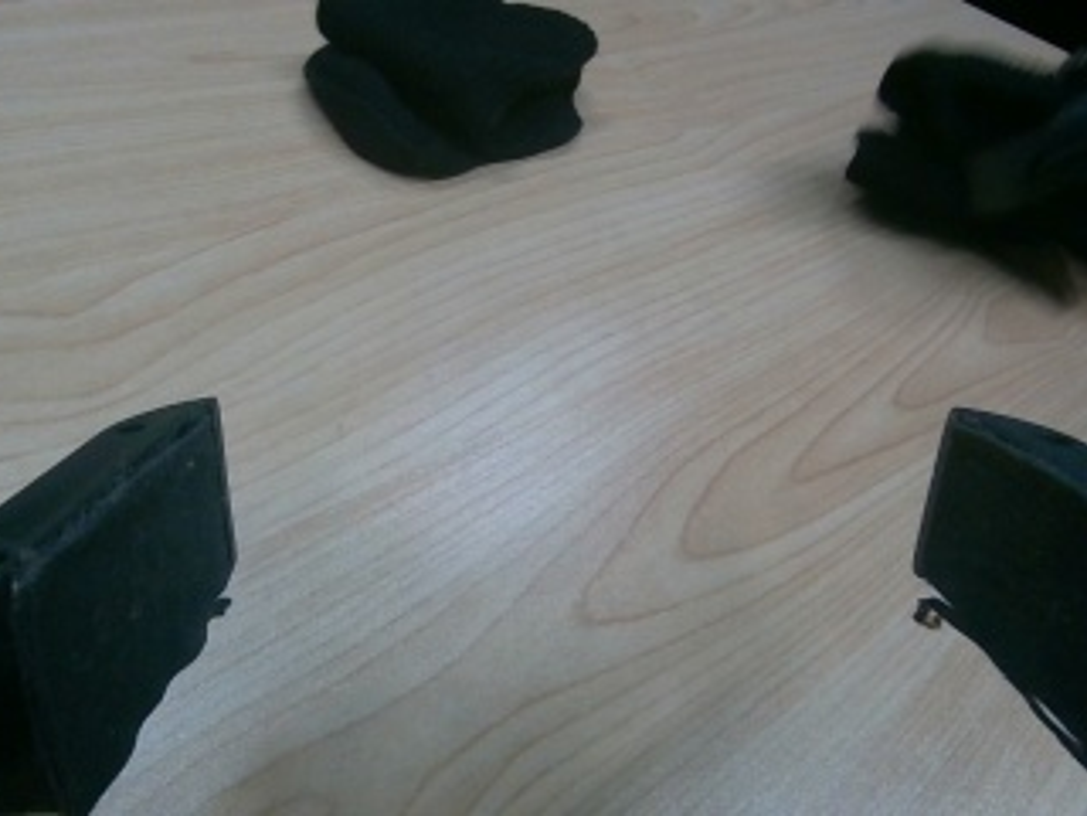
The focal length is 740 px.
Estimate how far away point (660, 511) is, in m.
0.157
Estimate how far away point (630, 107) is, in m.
0.288
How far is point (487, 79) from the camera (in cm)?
22.7
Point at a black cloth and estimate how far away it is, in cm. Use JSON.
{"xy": [443, 76], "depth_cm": 22.2}
